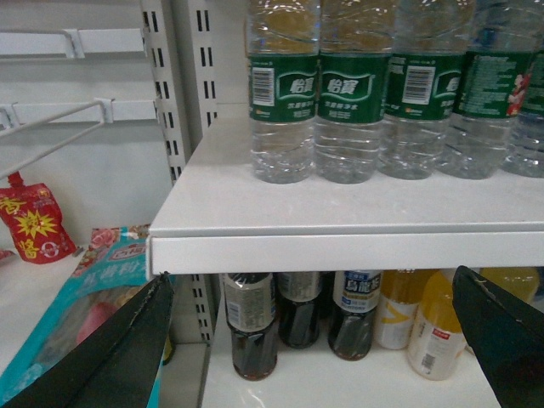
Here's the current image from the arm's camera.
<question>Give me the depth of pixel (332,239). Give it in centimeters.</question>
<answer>26.6 cm.</answer>
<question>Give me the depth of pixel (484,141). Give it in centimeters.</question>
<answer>32.2 cm.</answer>
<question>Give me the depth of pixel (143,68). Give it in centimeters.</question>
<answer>52.3 cm.</answer>
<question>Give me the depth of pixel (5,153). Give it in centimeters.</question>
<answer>57.2 cm.</answer>
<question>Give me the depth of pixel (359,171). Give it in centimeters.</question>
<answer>33.1 cm.</answer>
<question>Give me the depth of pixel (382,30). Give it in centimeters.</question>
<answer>27.1 cm.</answer>
